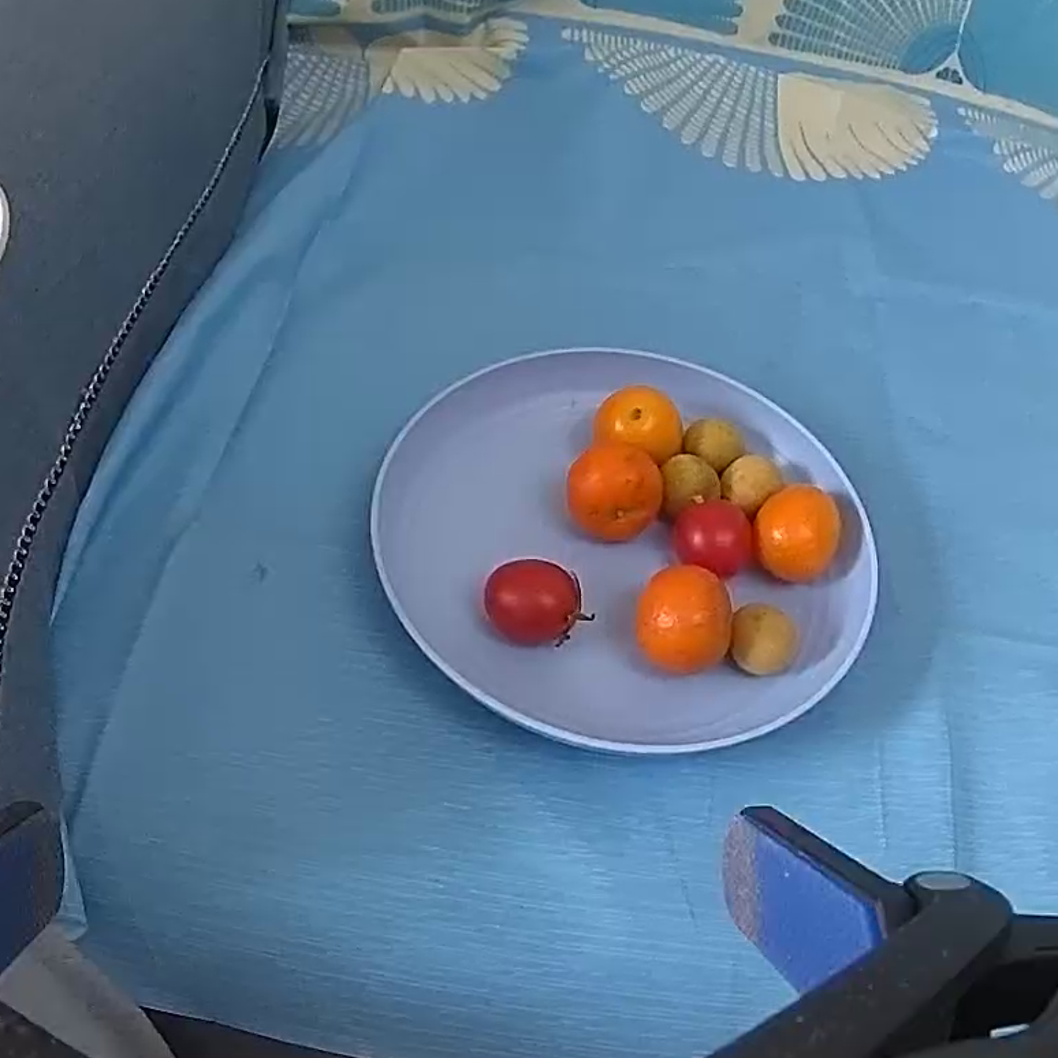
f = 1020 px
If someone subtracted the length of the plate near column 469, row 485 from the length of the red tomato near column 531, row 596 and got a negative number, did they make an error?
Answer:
no
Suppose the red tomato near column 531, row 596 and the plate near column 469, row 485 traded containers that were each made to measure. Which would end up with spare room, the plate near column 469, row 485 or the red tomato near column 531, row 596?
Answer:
the red tomato
